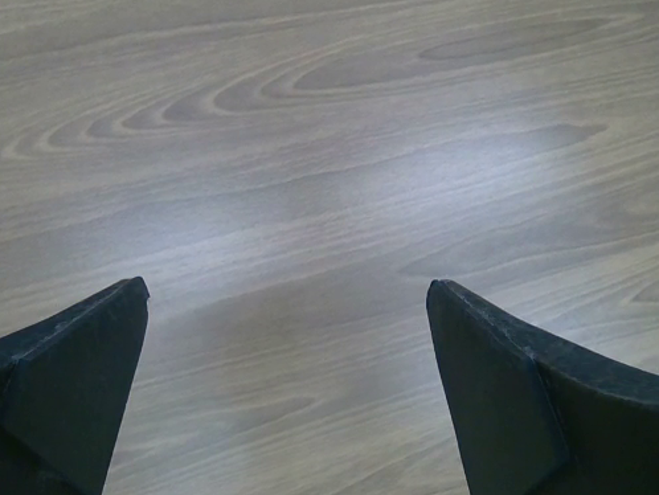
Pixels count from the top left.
[request] Which is nearer in depth, pixel (x=275, y=53) or pixel (x=16, y=454)? Use a full sentence.
[reply] Between pixel (x=16, y=454) and pixel (x=275, y=53), the nearer to the camera turns out to be pixel (x=16, y=454).
[request] What's the distance to pixel (x=277, y=159) from the camera position? Use a full sentence.
[reply] From the lens, pixel (x=277, y=159) is about 35.5 cm away.
[request] Pixel (x=343, y=279) is how far from the camera? Use a full sentence.
[reply] The camera is separated from pixel (x=343, y=279) by 35.7 cm.
[request] Depth of pixel (x=348, y=367) from the viewer? Use a full sentence.
[reply] Pixel (x=348, y=367) sits 35.5 cm from the camera.
[request] How far does pixel (x=295, y=254) lie from the point of view of this shot? Use a full sentence.
[reply] Looking through the camera, pixel (x=295, y=254) is about 35.3 cm away.
